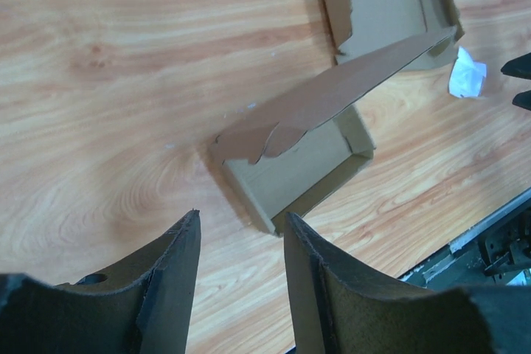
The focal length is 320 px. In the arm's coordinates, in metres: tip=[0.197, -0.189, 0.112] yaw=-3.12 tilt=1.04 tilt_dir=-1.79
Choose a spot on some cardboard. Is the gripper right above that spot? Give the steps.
Cardboard: at (372, 23)
Spot straight below the gripper: (189, 215)
Gap right in the image ≈ 0.188 m
Gap up in the image ≈ 0.203 m
Image right, in the arm's axes = (cos(yaw), sin(yaw)) = (cos(-3.12), sin(-3.12)) = (-1.000, -0.022)
Image up, in the arm's axes = (-sin(yaw), cos(yaw)) = (0.022, -1.000)
Move = gap right × image right + gap up × image up = 0.188 × (-1.000, -0.022) + 0.203 × (0.022, -1.000) = (-0.184, -0.207) m
Goal = tip + move = (0.197, -0.189) + (-0.184, -0.207) = (0.013, -0.396) m
Length of the move = √((-0.184)² + (-0.207)²) = 0.277 m
Lined up (within 0.02 m)? 0.277 ≥ 0.02, so no
